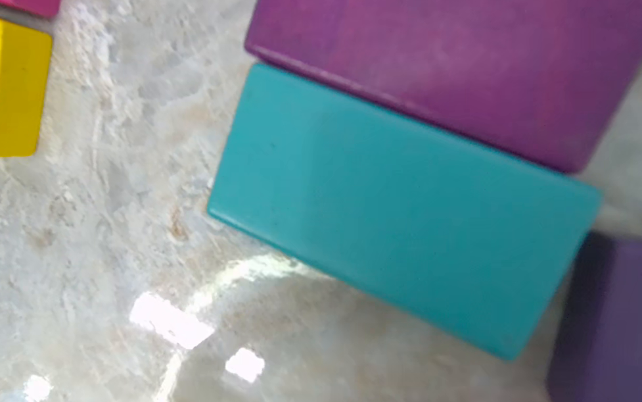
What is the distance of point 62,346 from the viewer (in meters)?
0.116

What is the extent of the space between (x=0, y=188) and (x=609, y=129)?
0.473ft

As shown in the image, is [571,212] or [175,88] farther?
[175,88]

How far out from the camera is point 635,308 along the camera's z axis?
0.075 metres

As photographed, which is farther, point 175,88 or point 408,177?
point 175,88

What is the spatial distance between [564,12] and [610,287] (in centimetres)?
3.9

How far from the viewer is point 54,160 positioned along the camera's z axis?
0.363 ft

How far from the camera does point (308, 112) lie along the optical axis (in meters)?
0.083

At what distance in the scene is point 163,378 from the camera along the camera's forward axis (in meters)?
0.110

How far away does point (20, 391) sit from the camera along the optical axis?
0.121m

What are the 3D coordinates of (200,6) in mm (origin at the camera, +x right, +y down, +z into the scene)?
(-28, -41, 99)

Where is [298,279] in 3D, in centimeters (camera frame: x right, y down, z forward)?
(-0.6, 1.7, 10.1)

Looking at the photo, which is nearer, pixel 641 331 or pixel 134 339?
pixel 641 331

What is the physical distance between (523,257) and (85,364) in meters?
0.112

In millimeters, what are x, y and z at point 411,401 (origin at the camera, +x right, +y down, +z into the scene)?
(19, 41, 98)

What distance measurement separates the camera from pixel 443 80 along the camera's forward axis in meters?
0.078

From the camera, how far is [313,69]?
8.2 centimetres

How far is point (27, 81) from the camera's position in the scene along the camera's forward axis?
102 mm

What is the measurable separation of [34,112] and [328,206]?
3.25 inches

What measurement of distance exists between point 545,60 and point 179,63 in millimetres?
73

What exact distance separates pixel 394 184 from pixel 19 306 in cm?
11.3
